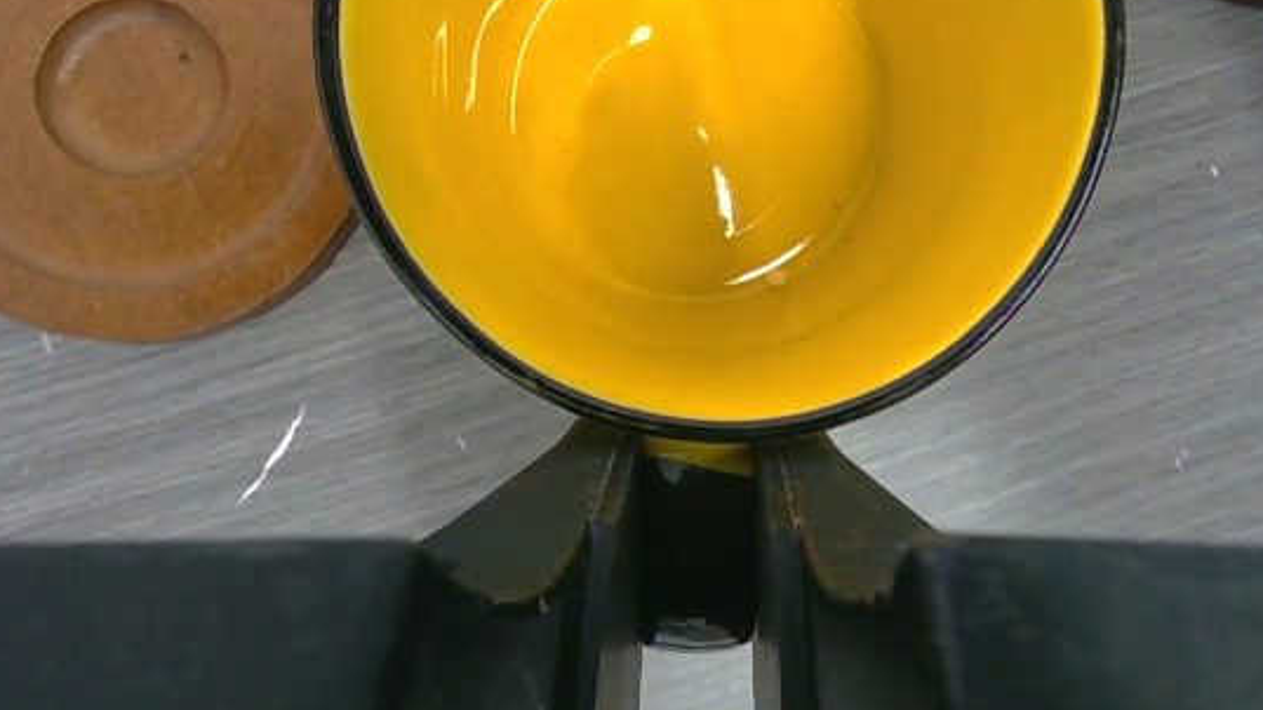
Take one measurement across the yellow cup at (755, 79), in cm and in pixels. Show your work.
True span ≈ 8.5 cm
Edge pixels: (323, 79), (1118, 79)
Apparent span = 1118 − 323 = 795 px
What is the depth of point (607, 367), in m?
0.107
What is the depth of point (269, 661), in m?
0.034
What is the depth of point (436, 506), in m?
0.209
